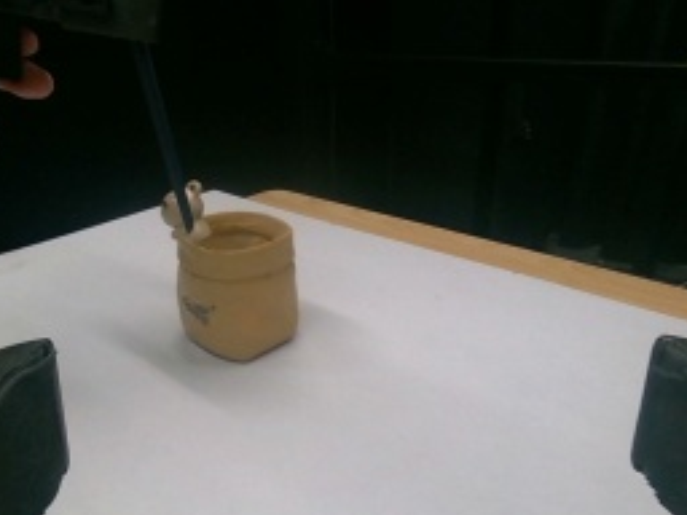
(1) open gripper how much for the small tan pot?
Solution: 7.4 centimetres
